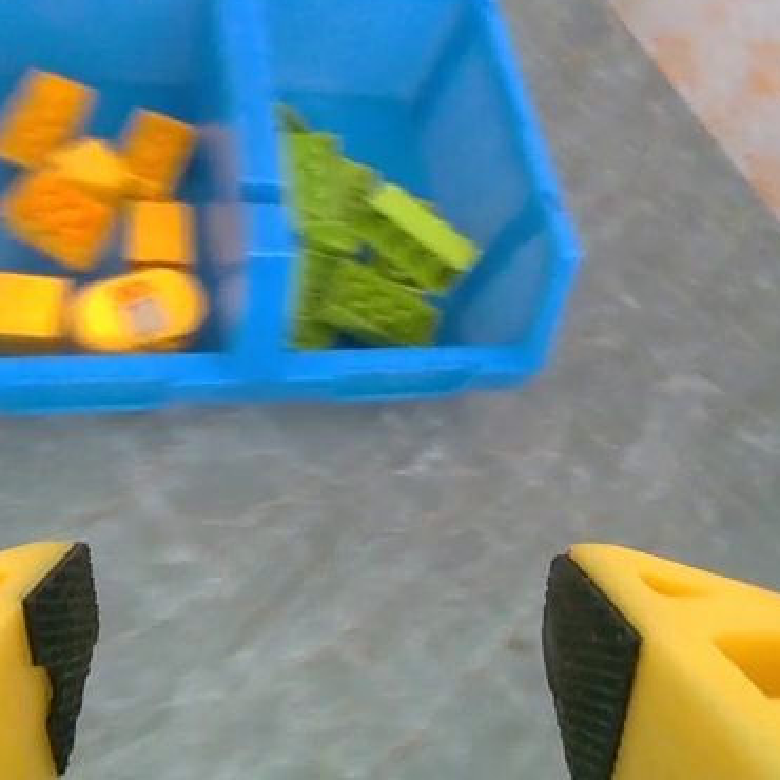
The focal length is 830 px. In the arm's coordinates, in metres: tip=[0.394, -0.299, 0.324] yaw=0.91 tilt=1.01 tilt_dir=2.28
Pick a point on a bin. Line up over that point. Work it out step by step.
Bin: pixel (224, 380)
Spot straight below the gripper: (118, 714)
Offset right in the picture ≈ 0.030 m
Offset up in the picture ≈ 0.135 m
Picture right, in the arm's axes = (cos(yaw), sin(yaw)) = (cos(0.91), sin(0.91)) = (0.614, 0.790)
Picture up, in the arm's axes = (-sin(yaw), cos(yaw)) = (-0.790, 0.614)
Move = offset right × picture right + offset up × picture up = 0.030 × (0.614, 0.790) + 0.135 × (-0.790, 0.614) = (-0.088, 0.107) m
Goal = tip + move = (0.394, -0.299) + (-0.088, 0.107) = (0.306, -0.192) m
Length of the move = √((-0.088)² + 0.107²) = 0.139 m
Already lined up (within 0.02 m)? 0.139 ≥ 0.02, so no
